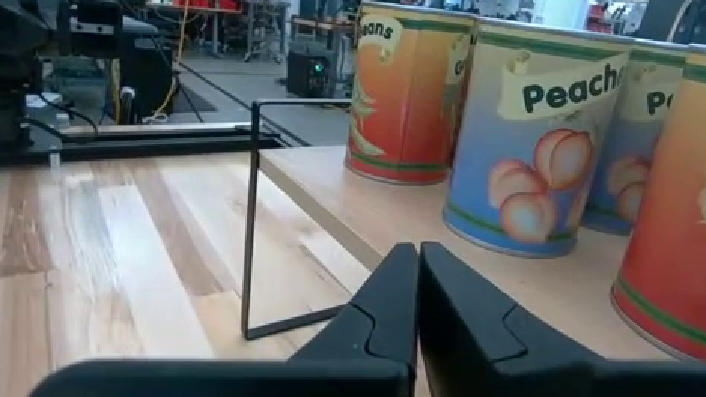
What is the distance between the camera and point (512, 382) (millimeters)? That's 55 millimetres.
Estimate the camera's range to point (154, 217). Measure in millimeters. Roughly 534 millimetres.
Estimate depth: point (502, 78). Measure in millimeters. It's 200 millimetres away.
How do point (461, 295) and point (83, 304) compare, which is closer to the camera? Going with point (461, 295).
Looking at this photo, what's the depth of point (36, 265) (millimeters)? Around 428 millimetres.
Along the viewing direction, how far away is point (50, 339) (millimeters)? The camera is 348 millimetres from point (50, 339).
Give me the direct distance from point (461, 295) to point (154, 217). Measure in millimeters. 512 millimetres
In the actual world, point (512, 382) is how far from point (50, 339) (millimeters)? ~380 millimetres
